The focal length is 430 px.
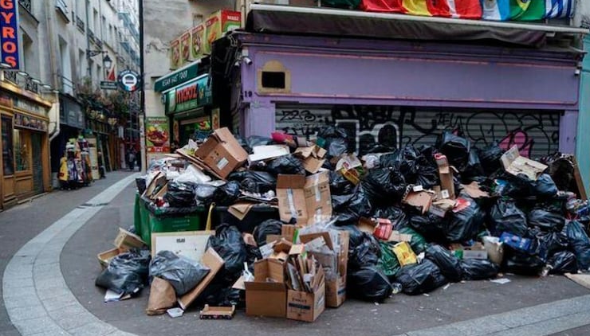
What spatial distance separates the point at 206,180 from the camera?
5.21 m

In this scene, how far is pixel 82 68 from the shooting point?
19.6 metres

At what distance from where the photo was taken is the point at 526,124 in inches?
318

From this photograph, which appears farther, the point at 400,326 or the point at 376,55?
the point at 376,55

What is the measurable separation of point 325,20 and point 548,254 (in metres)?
4.59

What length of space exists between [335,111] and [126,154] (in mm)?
27769

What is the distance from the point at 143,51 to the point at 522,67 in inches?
438

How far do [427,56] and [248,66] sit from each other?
312 centimetres

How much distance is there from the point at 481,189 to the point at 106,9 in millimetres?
25778

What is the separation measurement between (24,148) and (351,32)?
10.5 m

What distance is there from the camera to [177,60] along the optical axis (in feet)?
41.1

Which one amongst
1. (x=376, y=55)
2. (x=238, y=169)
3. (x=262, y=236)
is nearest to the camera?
(x=262, y=236)

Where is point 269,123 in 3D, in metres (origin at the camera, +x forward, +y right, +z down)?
(6.84, -0.40, -0.71)

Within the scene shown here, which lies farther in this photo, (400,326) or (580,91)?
(580,91)

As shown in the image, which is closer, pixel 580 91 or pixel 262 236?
pixel 262 236

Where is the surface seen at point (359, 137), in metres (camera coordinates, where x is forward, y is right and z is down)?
(7.41, 1.11, -0.53)

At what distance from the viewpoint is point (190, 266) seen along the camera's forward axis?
410cm

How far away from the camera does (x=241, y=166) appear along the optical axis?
548 cm

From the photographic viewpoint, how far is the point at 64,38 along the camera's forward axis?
16253 mm

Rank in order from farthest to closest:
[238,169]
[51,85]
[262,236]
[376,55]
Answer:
[51,85] > [376,55] > [238,169] > [262,236]

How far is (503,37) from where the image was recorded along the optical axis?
719 cm

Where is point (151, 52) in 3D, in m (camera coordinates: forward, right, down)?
(13.76, -4.66, -3.75)

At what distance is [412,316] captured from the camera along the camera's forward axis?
3.97 meters
